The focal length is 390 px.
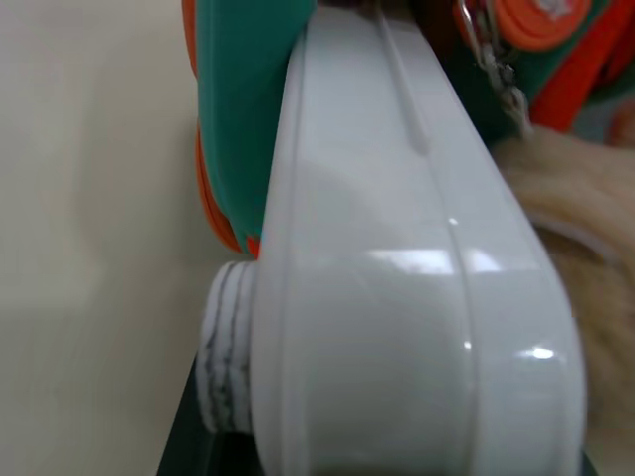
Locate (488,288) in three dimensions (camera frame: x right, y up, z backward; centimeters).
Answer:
(2.8, -0.8, -6.3)

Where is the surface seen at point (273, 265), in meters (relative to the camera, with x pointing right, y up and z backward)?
(-0.008, -0.005, -0.068)

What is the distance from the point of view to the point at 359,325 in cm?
6.1

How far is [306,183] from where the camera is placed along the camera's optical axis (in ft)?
0.240

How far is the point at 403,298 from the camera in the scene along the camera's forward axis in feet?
0.203

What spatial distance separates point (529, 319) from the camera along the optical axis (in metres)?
0.061

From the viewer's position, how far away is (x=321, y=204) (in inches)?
2.81

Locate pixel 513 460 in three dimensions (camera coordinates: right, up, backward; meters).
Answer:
(0.029, -0.033, -0.056)

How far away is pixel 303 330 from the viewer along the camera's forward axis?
0.062 m

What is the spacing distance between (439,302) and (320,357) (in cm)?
2.1

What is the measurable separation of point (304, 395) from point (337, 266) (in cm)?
2.1

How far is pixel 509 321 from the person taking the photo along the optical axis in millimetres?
61

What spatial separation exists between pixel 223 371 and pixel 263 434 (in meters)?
0.012

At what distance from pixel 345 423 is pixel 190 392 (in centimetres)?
3.1

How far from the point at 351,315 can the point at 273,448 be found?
0.025 metres

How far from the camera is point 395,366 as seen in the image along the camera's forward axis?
0.195 ft

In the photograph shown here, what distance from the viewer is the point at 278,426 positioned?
0.062 m
